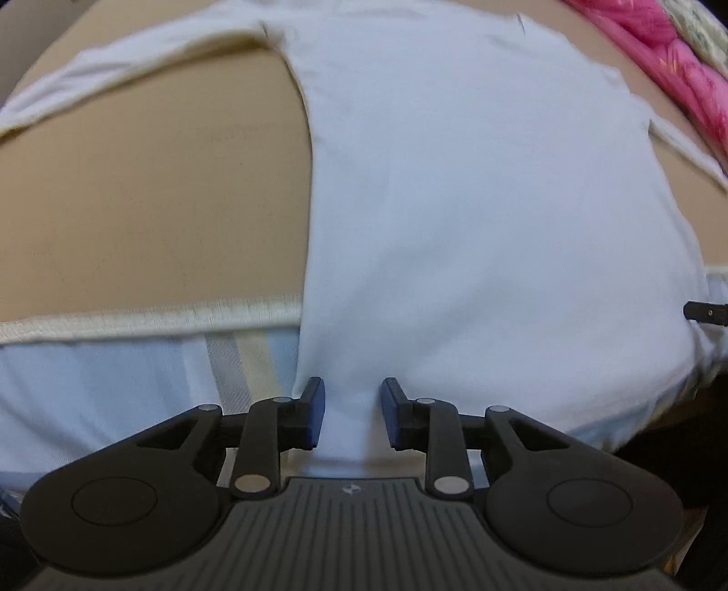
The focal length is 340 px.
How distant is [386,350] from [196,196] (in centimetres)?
12.7

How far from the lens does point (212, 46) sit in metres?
0.207

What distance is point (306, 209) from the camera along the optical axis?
0.168 meters

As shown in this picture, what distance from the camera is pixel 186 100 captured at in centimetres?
18.5

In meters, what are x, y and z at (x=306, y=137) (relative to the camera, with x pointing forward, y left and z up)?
(0.183, 0.031, 0.098)

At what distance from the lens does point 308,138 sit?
0.184 m

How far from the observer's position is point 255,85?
0.641 feet

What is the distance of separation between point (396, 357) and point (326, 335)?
0.105 feet

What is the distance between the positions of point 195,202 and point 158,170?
0.040 meters

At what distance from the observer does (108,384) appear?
0.126 meters

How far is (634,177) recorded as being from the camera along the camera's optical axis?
0.769 feet

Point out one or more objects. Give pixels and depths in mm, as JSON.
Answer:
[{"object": "small white long-sleeved garment", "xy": [478, 205], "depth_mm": 178}]

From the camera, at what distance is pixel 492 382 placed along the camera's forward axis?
149 millimetres

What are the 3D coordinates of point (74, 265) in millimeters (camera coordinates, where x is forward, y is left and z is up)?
(139, 157, 21)

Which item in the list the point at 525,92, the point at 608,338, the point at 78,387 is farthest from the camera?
the point at 525,92

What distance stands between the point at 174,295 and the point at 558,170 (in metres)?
0.264

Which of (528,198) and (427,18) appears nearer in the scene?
(528,198)

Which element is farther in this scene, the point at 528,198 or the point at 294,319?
the point at 528,198
